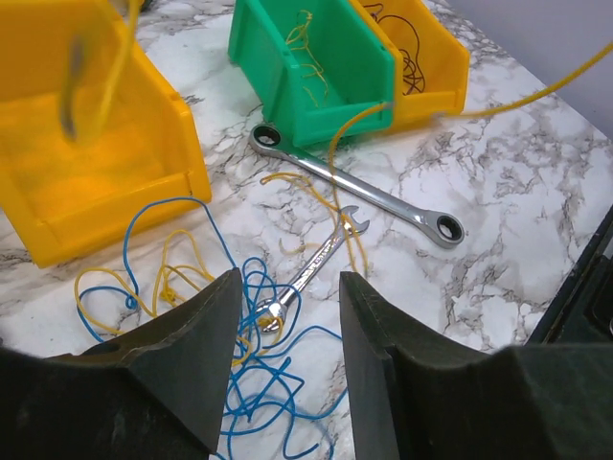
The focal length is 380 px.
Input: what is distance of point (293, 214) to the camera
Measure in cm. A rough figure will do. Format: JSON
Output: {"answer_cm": 34}
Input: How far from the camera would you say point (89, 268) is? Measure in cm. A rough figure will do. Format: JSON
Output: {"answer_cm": 26}
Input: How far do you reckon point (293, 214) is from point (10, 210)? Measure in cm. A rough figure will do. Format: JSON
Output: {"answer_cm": 20}
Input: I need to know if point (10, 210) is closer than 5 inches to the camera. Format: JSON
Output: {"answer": false}
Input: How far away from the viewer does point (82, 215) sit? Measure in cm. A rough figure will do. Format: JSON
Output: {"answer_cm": 23}
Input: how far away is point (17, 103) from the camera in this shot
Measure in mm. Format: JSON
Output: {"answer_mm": 303}
